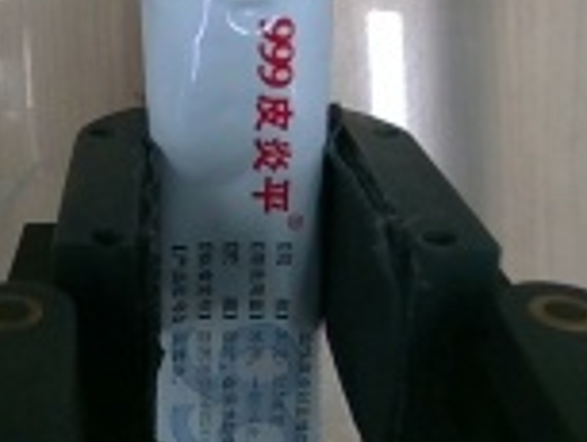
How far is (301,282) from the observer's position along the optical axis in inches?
3.74

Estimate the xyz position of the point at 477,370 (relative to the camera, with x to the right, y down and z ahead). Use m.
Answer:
(0.016, 0.013, 0.079)

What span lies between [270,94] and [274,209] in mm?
13

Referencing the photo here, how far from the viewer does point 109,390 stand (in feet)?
0.26

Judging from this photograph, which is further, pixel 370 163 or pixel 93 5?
pixel 93 5

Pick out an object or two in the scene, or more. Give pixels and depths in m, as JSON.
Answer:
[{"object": "small white ointment tube", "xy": [235, 147], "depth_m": 0.089}]

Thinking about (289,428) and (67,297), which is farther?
(289,428)

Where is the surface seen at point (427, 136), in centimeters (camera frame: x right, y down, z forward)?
(2.2, -1.4, 14.4)

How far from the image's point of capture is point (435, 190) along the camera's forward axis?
88 millimetres

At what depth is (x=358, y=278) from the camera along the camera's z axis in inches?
3.47

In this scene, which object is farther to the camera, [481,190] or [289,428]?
[481,190]

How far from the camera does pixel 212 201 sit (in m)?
0.09

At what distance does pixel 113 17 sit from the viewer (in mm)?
133

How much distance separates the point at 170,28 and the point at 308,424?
4.7 centimetres

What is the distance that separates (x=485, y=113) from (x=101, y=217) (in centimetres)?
8.4

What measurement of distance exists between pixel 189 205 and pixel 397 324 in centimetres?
2.6

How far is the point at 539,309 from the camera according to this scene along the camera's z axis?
0.08m

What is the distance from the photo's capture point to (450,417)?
0.271ft
